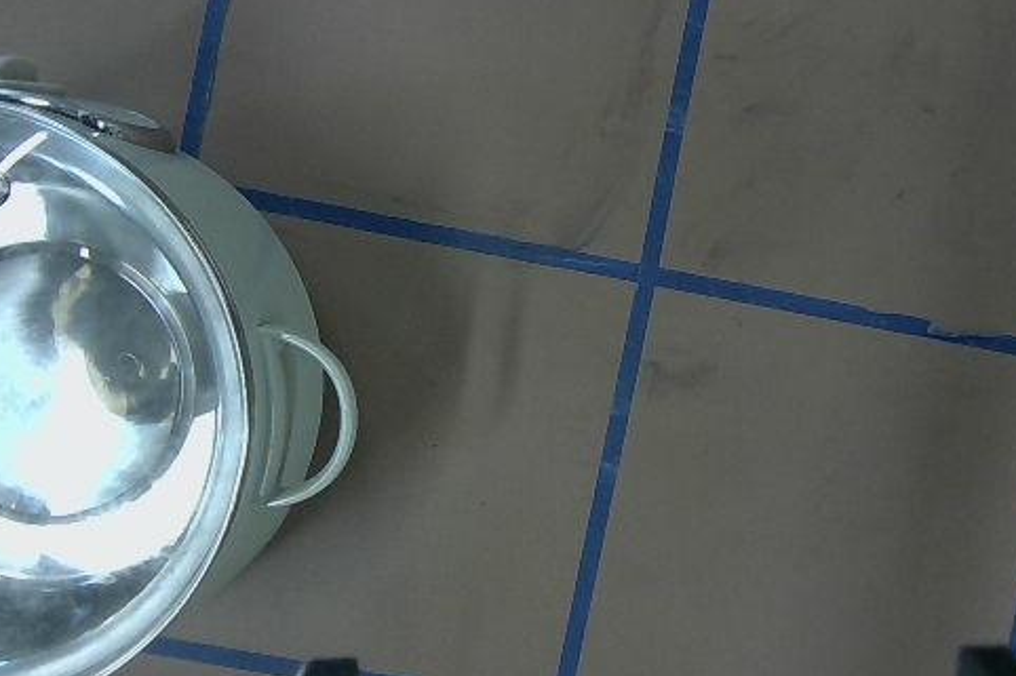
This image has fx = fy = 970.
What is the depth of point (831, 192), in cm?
51.6
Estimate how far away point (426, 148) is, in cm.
50.5
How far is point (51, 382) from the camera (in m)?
0.45
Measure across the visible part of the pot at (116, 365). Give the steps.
Real size ≈ 21.8 cm
Edges: (127, 112), (127, 660)
Size in pixels = 660 − 112 = 548 px
